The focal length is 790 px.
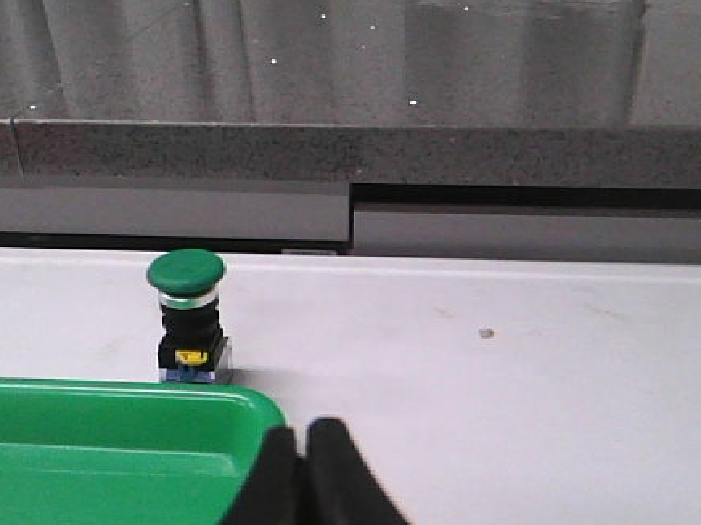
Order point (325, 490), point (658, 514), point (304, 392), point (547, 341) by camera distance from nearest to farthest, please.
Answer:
point (325, 490) → point (658, 514) → point (304, 392) → point (547, 341)

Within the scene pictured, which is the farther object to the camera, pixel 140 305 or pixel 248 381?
pixel 140 305

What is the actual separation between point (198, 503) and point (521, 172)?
0.29m

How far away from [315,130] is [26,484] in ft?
0.89

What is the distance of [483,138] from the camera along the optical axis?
19.71 inches

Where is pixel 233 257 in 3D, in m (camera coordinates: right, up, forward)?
(-0.082, 0.003, 0.553)

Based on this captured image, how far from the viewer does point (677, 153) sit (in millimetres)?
498

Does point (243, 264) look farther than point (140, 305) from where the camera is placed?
Yes

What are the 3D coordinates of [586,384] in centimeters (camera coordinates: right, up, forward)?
(12.4, -6.4, 42.8)

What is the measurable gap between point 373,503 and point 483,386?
34.6 centimetres

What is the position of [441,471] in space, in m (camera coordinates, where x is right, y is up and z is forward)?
(0.042, -0.096, 0.369)

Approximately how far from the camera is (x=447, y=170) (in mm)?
512

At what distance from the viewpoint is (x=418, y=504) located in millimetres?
349

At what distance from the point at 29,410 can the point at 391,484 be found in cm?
17.6

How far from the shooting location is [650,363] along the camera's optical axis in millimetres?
445

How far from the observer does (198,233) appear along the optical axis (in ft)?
1.85

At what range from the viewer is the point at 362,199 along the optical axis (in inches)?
21.57

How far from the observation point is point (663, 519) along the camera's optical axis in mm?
346

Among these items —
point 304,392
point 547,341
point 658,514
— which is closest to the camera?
point 658,514

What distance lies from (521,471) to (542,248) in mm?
218

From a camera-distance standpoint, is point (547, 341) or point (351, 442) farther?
point (547, 341)

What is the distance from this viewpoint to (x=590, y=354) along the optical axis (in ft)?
1.48

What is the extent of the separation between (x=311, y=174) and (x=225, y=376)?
16.4cm
